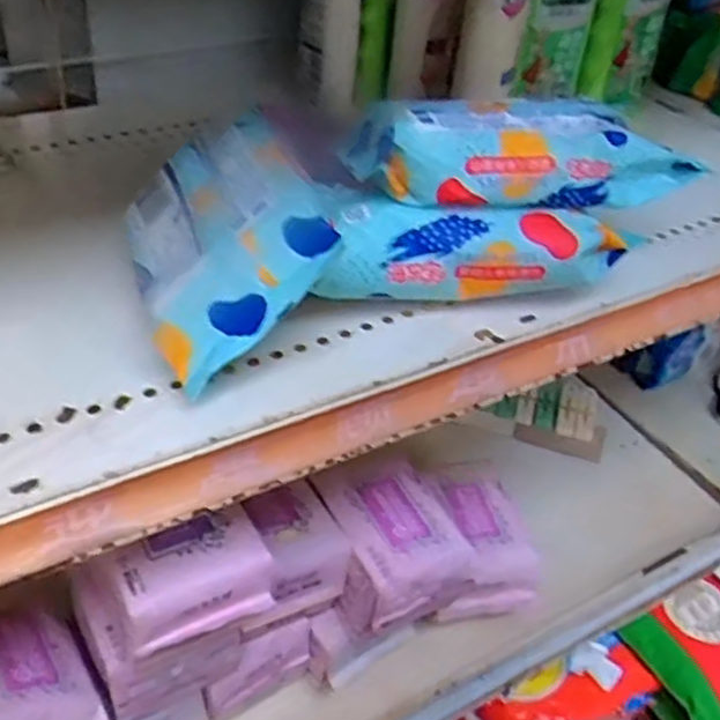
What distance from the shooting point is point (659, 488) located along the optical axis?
754 mm

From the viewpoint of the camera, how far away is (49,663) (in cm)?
44.3

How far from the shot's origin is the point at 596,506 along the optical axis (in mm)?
707

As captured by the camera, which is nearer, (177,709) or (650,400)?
(177,709)

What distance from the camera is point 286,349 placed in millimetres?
388

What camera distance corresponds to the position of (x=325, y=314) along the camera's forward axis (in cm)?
40.3

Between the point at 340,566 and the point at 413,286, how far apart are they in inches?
8.16

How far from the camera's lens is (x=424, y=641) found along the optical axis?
59.2cm

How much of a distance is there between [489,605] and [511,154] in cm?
35.4

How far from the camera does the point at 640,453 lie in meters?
0.785

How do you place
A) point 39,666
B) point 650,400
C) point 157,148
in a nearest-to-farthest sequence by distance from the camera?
point 39,666 < point 157,148 < point 650,400

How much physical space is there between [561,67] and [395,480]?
31.4 cm

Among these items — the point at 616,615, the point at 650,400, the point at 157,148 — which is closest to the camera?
the point at 157,148

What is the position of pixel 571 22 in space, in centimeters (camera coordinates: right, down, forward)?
(14.7, -23.4, 55.1)

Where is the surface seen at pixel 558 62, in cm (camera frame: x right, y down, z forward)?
(14.1, -21.1, 56.4)

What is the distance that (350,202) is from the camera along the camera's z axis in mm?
383

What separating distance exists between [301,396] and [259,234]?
0.076m

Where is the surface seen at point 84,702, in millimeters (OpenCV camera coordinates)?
(-150, 185, 439)

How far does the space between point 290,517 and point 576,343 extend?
206 mm

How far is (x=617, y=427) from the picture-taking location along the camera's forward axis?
31.54 inches

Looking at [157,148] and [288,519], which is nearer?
[288,519]

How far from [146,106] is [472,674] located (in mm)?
503

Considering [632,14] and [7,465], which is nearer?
[7,465]
